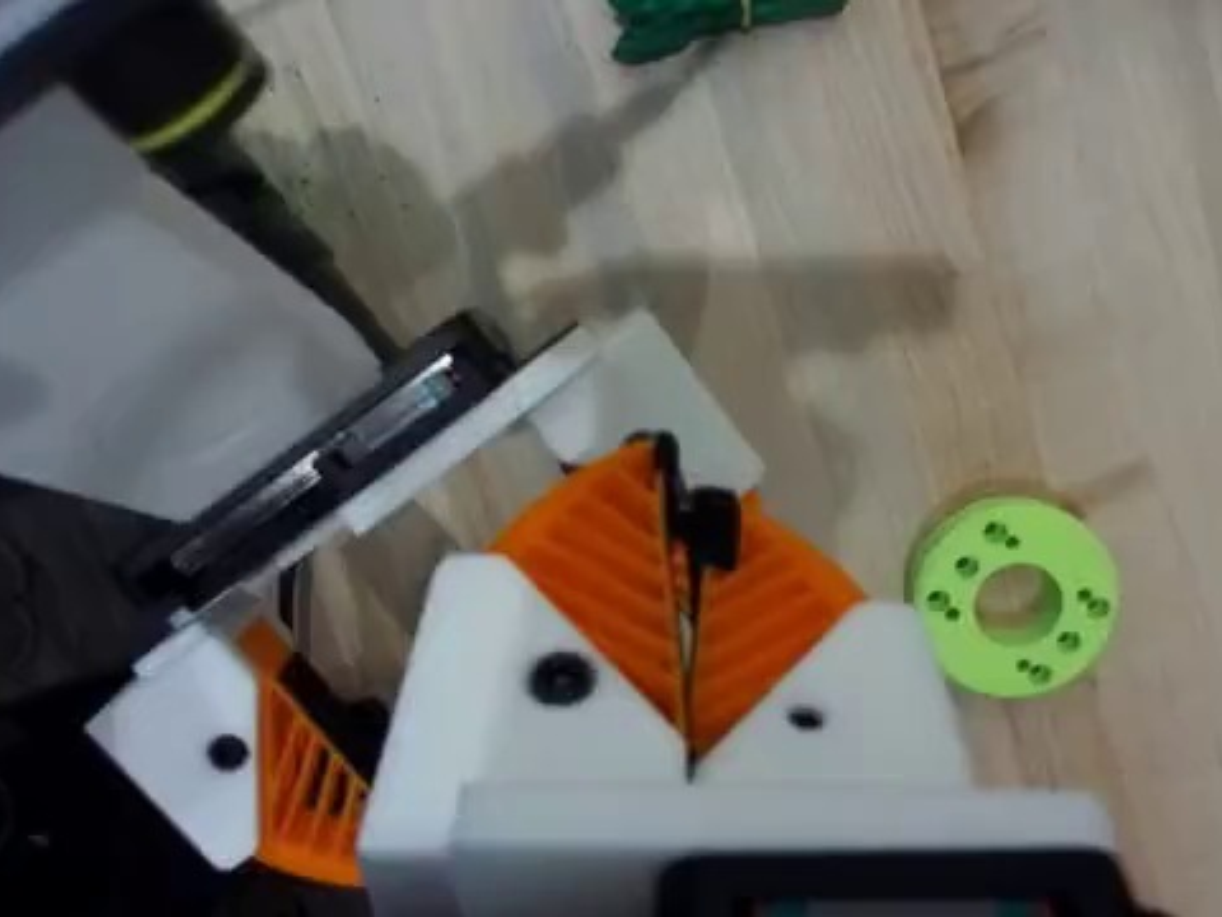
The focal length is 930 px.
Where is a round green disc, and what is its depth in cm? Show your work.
Location: (1011, 661)
Edge pixels: (973, 506), (1062, 683)
Span in the image = sqrt((1062 - 973)^2 + (683 - 506)^2) = 198 px
Physical span: about 8.9 cm
Depth = focal length * physical span / span in the image = 930 * 8.9 / 198 = 41.8 cm
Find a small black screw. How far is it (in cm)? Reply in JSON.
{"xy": [561, 676], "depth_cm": 14.3}
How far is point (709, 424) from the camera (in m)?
0.232
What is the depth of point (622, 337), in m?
0.225
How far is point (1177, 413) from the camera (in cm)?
40.4
